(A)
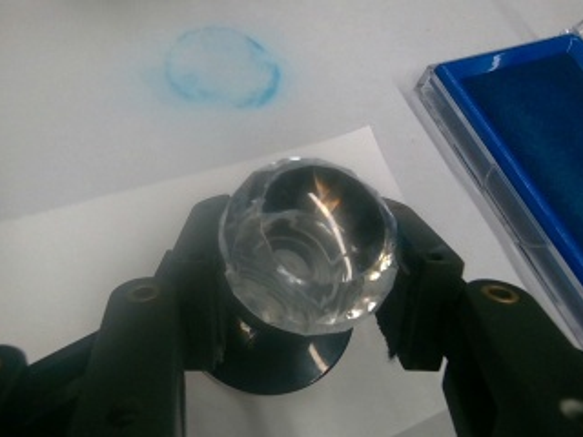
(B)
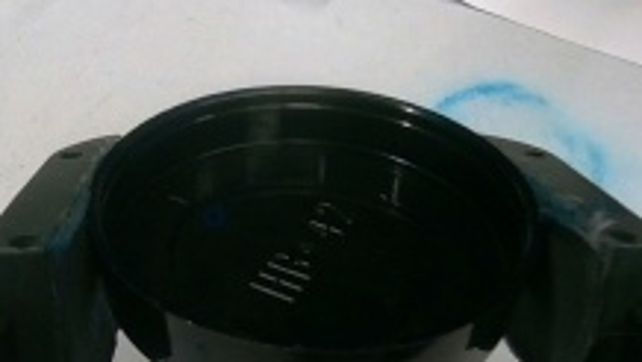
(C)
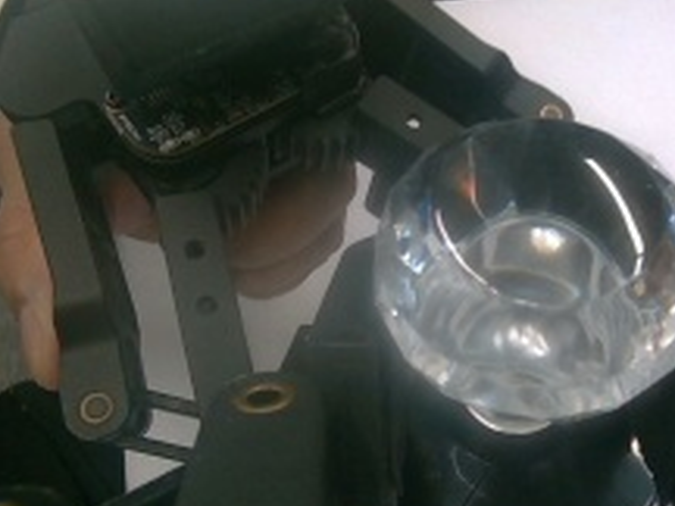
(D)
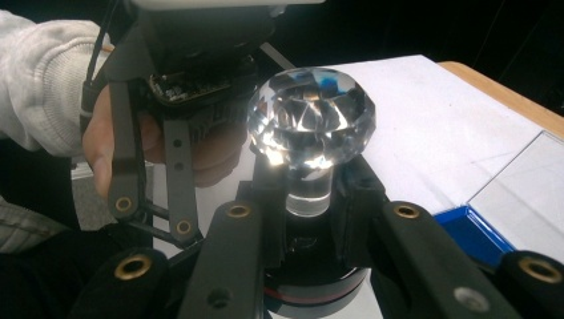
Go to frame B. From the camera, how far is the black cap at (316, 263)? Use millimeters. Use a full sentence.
The black cap at (316, 263) is at a depth of 96 mm.
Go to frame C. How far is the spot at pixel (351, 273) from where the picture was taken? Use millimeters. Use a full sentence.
The camera sees the spot at pixel (351, 273) at a depth of 101 mm.
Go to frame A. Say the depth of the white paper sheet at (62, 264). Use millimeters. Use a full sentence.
Seen from the camera, the white paper sheet at (62, 264) lies at a depth of 121 mm.
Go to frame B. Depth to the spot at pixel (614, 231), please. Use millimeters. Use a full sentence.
Looking through the camera, the spot at pixel (614, 231) is about 80 mm away.
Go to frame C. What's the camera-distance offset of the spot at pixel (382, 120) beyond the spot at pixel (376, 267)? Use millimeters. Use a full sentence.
Along the viewing axis, the spot at pixel (382, 120) lies beyond the spot at pixel (376, 267) by 42 mm.
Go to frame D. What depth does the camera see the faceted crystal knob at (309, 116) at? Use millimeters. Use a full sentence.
The faceted crystal knob at (309, 116) has a depth from the camera of 84 mm.
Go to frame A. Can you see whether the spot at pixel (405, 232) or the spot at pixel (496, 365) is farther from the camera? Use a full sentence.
Between the spot at pixel (405, 232) and the spot at pixel (496, 365), the more distant from the lens is the spot at pixel (405, 232).
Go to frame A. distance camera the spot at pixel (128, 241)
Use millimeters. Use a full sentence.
Looking through the camera, the spot at pixel (128, 241) is about 129 mm away.
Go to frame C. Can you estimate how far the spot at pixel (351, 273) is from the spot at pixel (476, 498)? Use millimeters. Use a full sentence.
A string stretched from the spot at pixel (476, 498) to the spot at pixel (351, 273) would measure 37 mm.
